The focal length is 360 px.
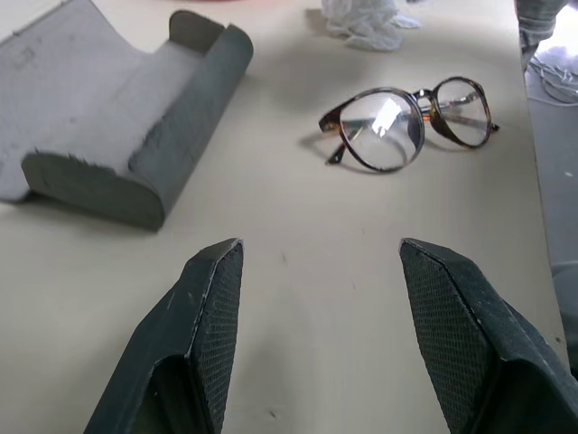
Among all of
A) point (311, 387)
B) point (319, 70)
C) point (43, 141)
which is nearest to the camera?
point (311, 387)

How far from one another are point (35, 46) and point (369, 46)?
0.792ft

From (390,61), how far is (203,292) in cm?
28.5

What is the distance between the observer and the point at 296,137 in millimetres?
213

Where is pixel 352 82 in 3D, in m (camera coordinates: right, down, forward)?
(0.046, -0.100, 0.263)

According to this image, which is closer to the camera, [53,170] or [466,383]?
[466,383]

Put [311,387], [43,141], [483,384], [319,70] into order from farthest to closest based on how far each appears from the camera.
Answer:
[319,70], [43,141], [311,387], [483,384]

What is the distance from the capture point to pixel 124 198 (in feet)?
0.48

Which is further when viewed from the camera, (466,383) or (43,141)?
(43,141)

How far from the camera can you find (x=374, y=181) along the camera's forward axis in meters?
0.20

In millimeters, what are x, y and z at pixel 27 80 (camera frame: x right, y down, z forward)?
(-148, -78, 199)

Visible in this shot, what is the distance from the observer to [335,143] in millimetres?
214

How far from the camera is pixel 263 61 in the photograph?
26.7cm

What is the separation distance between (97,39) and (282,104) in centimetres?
13.4

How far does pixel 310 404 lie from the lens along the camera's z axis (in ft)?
0.38

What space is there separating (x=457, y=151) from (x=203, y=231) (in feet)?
0.54

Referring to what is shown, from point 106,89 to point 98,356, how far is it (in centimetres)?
16.9

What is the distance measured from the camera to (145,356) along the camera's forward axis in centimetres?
6.0

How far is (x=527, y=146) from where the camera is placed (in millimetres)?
237

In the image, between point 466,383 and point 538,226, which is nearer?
point 466,383

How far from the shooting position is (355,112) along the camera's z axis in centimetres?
22.8

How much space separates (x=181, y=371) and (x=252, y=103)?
7.77 inches

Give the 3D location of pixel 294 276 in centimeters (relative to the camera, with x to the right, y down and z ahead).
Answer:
(0.2, 2.4, 14.9)
